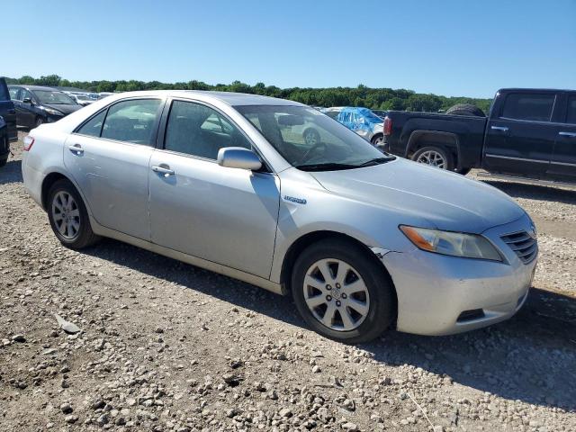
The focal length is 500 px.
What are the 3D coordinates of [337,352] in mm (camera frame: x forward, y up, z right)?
(3256, -880, 323)

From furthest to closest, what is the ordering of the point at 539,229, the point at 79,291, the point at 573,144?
the point at 573,144 > the point at 539,229 > the point at 79,291

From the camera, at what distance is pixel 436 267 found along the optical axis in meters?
2.95

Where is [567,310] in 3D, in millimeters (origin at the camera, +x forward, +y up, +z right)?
(3998, -746, 2216)

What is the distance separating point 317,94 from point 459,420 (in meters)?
60.7

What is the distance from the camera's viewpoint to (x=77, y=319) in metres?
3.55

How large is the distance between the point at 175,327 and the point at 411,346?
162cm

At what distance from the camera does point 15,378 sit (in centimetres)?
284

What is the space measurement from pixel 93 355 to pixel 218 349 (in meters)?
0.76

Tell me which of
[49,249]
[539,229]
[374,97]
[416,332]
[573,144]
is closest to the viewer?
[416,332]

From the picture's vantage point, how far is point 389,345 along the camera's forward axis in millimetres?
3381

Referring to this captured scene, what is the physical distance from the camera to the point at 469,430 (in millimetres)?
2584

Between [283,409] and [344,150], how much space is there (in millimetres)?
2194

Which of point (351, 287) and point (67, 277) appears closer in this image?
point (351, 287)

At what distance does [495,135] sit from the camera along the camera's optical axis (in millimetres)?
9078

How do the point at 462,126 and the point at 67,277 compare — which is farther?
the point at 462,126

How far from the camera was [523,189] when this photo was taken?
32.3ft

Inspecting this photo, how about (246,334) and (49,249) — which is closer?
(246,334)

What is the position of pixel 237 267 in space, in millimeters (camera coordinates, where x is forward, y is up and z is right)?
(3705, -380, -374)

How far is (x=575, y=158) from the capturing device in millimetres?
8484

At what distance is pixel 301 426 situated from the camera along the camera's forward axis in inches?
100

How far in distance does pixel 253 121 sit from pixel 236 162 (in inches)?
21.1

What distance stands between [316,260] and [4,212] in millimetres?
4788
